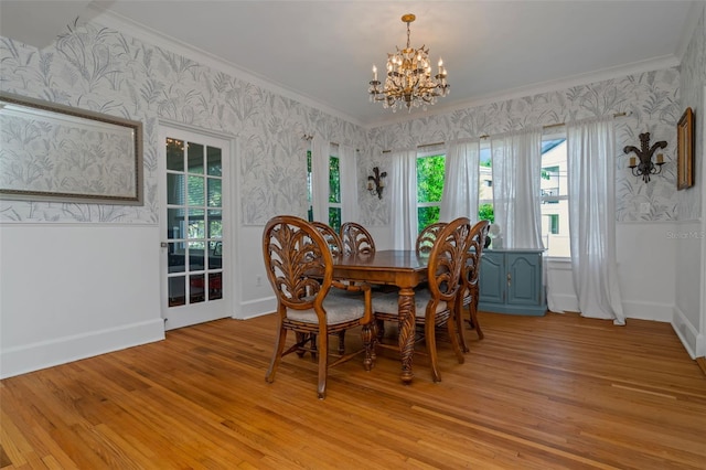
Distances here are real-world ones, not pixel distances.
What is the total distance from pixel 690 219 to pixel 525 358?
6.24 feet

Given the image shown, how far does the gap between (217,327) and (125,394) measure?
1533 mm

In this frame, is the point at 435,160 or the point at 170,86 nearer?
the point at 170,86

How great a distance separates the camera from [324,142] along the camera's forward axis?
5059mm

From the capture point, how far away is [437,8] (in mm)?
2840

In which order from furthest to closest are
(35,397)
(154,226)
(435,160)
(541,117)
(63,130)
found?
(435,160) → (541,117) → (154,226) → (63,130) → (35,397)

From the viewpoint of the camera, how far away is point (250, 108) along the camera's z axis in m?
4.16

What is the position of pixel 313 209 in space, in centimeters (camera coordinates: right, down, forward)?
(-51, -34, 484)

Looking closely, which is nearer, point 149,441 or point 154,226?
point 149,441

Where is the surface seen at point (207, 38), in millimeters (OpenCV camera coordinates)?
(-1299, -1763, 3322)

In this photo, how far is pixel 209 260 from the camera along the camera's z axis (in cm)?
388

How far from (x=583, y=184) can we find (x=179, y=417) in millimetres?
4320

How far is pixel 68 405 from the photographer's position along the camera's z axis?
1.99 metres

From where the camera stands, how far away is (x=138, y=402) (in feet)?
6.61

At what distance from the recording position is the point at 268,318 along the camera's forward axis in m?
4.05

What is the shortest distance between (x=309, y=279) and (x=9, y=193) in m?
2.15

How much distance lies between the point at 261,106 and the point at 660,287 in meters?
4.69

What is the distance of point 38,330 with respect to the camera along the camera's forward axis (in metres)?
2.58

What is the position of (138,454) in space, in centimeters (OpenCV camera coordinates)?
(-90, 91, 155)

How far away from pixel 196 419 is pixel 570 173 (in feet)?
14.1

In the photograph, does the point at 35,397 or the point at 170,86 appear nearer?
the point at 35,397

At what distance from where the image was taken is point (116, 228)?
118 inches

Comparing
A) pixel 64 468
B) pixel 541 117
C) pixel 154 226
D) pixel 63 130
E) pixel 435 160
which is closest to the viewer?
pixel 64 468
